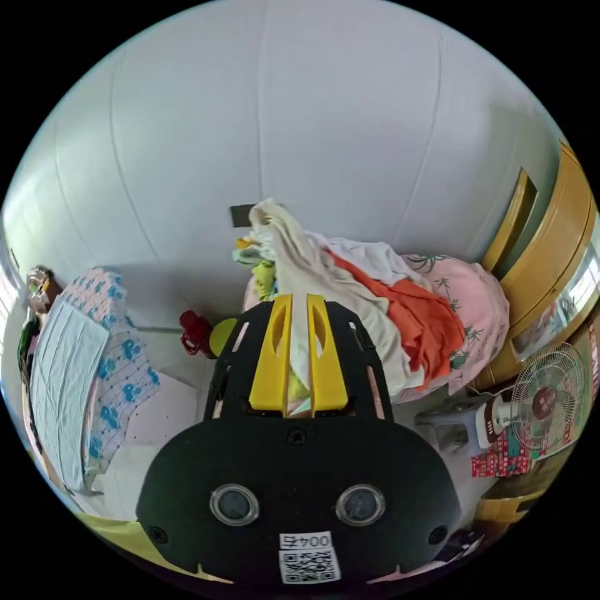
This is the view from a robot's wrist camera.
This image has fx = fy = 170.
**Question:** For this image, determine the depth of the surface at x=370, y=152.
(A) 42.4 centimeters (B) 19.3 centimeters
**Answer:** (A)

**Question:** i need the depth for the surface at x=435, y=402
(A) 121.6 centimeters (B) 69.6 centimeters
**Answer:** (A)

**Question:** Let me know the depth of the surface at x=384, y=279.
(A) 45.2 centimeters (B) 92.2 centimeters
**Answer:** (A)

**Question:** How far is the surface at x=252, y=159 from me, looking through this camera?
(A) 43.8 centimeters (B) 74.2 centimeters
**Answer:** (A)

